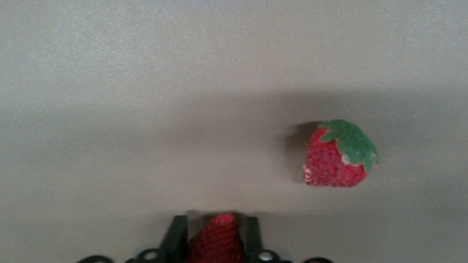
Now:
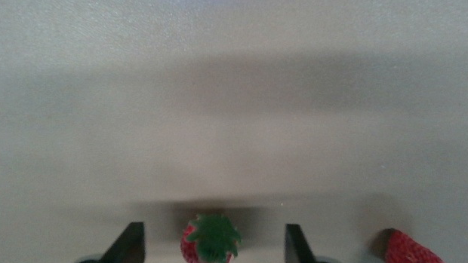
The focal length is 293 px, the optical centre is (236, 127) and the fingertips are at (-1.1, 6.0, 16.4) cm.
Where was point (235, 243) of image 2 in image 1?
[375, 148]
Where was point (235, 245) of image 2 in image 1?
[376, 150]
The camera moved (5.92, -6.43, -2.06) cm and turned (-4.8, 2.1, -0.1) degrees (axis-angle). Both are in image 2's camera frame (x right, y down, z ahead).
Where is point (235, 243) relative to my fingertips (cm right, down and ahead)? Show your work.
Same point in image 1: (375, 148)
Lens distortion: small
With the camera's turn undone = (375, 148) rotated by (4.8, -2.1, 0.1) degrees = (362, 124)
Shift in x = 362 - 235 = 127 px
Pixels from centre = 362 - 236 = 126 px
Depth = (focal length * move right - pixels from centre * move ahead) / shift = (293 * 5.92 - 126 * (-2.06)) / 127 = (1734.56 - (-259.56)) / 127 = 1994.12 / 127 = 15.7 cm
Right of the camera = (x - centre x) * depth / focal length = (235 - 236) * 15.7 / 293 = -0.1 cm
Down from the camera = (y - centre y) * depth / focal length = (243 - 127) * 15.7 / 293 = 6.2 cm
From the fingertips = (right, down, depth) - fingertips = (-0.1, 6.2, 15.7) - (-1.1, 6.0, 16.4) = (1.0, 0.2, -0.7) cm
Between the fingers? yes
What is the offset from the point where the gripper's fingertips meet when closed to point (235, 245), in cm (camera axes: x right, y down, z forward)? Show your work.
Same point in image 1: (376, 150)
Lens distortion: small
With the camera's turn undone = (376, 150) rotated by (4.8, -2.1, 0.1) degrees = (363, 125)
Shift in x = 363 - 235 = 128 px
Pixels from centre = 363 - 236 = 127 px
Depth = (focal length * move right - pixels from centre * move ahead) / shift = (293 * 5.92 - 127 * (-2.06)) / 128 = (1734.56 - (-261.62)) / 128 = 1996.18 / 128 = 15.6 cm
Right of the camera = (x - centre x) * depth / focal length = (235 - 236) * 15.6 / 293 = -0.1 cm
Down from the camera = (y - centre y) * depth / focal length = (245 - 127) * 15.6 / 293 = 6.3 cm
From the fingertips = (right, down, depth) - fingertips = (-0.1, 6.3, 15.6) - (-1.1, 6.0, 16.4) = (1.0, 0.3, -0.8) cm
Between the fingers? yes
